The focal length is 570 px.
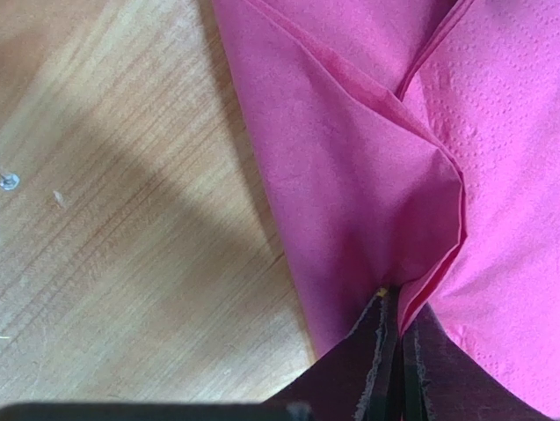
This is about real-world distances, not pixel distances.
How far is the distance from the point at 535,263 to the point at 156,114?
0.368 ft

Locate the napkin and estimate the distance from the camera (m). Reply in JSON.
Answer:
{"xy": [385, 144], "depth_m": 0.120}

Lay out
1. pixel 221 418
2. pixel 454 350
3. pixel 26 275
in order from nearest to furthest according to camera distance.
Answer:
pixel 221 418, pixel 454 350, pixel 26 275

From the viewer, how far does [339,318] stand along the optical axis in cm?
13.6

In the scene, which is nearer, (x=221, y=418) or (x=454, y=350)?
(x=221, y=418)

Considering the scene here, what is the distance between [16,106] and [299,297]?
70 millimetres

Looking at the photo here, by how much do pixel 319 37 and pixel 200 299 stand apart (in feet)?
0.203

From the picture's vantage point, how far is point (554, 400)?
195mm

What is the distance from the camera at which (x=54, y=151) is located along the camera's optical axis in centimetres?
11.1

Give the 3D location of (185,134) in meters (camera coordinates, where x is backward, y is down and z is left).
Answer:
(-0.117, -0.015, 0.017)

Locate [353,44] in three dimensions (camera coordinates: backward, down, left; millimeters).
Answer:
(-117, -34, -15)

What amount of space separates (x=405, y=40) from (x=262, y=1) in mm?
32

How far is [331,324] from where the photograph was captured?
0.138 m

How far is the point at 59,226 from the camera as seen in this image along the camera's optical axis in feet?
0.381

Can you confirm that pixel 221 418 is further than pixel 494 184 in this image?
No

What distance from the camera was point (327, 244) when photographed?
0.420 ft

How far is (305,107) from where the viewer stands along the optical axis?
115 millimetres

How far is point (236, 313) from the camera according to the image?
13.7cm
